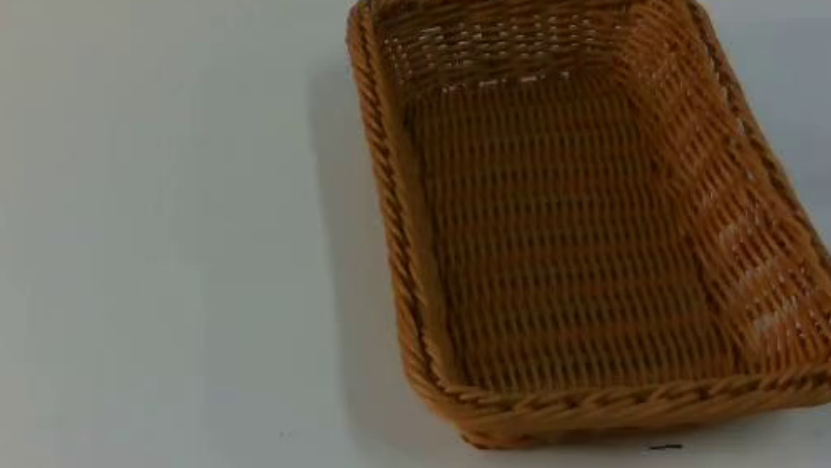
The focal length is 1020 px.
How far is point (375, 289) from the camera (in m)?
0.52
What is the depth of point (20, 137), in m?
0.61
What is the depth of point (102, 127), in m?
0.61
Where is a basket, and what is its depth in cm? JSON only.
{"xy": [619, 405], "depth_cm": 39.9}
